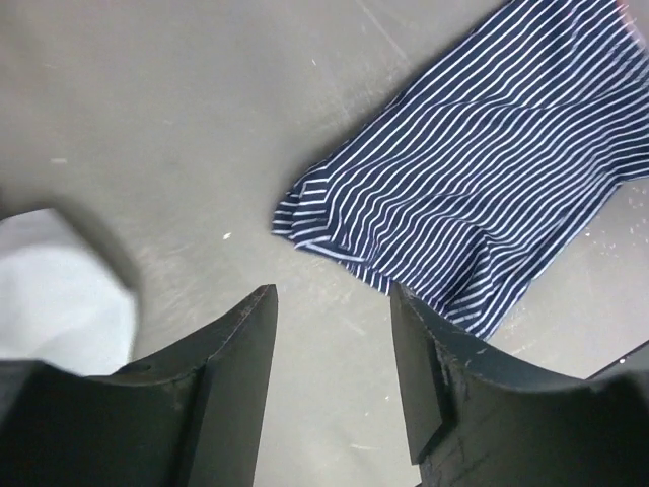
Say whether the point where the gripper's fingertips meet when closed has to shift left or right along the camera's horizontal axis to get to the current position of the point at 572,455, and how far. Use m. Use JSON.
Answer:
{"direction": "right", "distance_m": 0.024}

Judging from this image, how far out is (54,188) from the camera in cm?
23.4

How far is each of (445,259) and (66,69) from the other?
264mm

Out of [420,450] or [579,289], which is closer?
[420,450]

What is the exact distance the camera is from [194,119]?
0.238 meters

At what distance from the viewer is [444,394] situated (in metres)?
0.075

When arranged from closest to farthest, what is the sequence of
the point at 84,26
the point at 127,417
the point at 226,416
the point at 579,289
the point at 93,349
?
the point at 127,417, the point at 226,416, the point at 84,26, the point at 93,349, the point at 579,289

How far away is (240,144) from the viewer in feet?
0.811

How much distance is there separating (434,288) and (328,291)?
79 millimetres

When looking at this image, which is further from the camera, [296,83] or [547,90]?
[547,90]

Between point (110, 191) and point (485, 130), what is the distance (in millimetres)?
243

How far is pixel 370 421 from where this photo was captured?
32.7cm

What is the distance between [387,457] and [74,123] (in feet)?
1.125

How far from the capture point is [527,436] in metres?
0.050

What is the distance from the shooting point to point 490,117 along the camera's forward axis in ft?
0.852

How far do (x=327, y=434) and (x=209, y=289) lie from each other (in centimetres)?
15.7

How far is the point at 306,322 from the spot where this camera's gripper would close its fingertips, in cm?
14.7

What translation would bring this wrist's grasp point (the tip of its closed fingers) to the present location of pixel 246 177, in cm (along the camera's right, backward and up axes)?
(-5.4, -10.4, 6.2)

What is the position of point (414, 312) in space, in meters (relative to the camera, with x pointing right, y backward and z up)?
(0.024, -0.111, -0.019)

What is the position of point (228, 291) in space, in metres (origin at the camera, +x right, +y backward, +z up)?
(-0.070, -0.273, -0.033)

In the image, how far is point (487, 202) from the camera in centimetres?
28.2

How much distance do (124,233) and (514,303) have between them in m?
0.278

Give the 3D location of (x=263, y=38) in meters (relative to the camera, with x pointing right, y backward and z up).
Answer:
(-0.039, -0.233, 0.122)

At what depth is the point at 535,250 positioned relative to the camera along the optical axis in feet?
0.977

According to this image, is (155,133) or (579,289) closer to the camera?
(155,133)

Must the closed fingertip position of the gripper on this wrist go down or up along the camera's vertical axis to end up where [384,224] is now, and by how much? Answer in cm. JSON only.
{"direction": "up", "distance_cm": 3.2}

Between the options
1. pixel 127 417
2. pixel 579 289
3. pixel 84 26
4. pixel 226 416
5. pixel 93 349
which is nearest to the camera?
pixel 127 417
